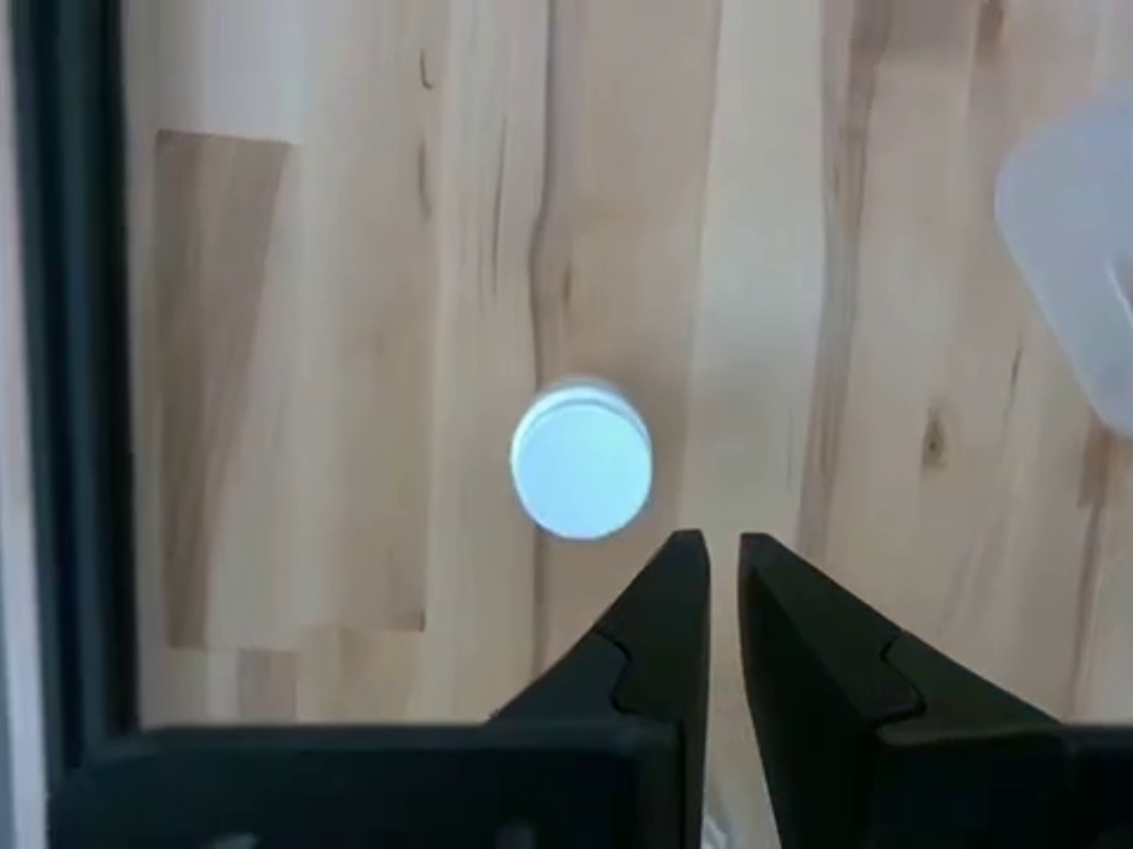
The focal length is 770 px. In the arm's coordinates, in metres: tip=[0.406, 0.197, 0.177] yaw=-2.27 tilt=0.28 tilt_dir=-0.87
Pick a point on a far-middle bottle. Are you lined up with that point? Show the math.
Far-middle bottle: at (581, 463)
Going straight down, the gripper lands at: (664, 449)
Gap right in the image: about -0.026 m
Gap up in the image: about 0.004 m
Image right, in the arm's axes = (cos(yaw), sin(yaw)) = (cos(-2.27), sin(-2.27)) = (-0.644, -0.765)
Image up, in the arm's axes = (-sin(yaw), cos(yaw)) = (0.765, -0.644)
Move = gap right * image right + gap up * image up = -0.026 * (-0.644, -0.765) + 0.004 * (0.765, -0.644) = (0.020, 0.017) m
Target = tip + move = (0.406, 0.197) + (0.020, 0.017) = (0.426, 0.214) m
Length of the move = sqrt(0.020^2 + 0.017^2) = 0.026 m
Lined up (within 0.02 m)? 0.026 >= 0.02, so no
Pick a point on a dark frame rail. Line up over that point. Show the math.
Dark frame rail: at (57, 354)
Going straight down, the gripper lands at: (664, 449)
Gap right in the image: about -0.192 m
Gap up in the image: about 0.034 m
Image right, in the arm's axes = (cos(yaw), sin(yaw)) = (cos(-2.27), sin(-2.27)) = (-0.644, -0.765)
Image up, in the arm's axes = (-sin(yaw), cos(yaw)) = (0.765, -0.644)
Move = gap right * image right + gap up * image up = -0.192 * (-0.644, -0.765) + 0.034 * (0.765, -0.644) = (0.150, 0.125) m
Target = tip + move = (0.406, 0.197) + (0.150, 0.125) = (0.556, 0.322) m
Length of the move = sqrt(0.150^2 + 0.125^2) = 0.195 m
Already lined up (within 0.02 m)? 0.195 >= 0.02, so no
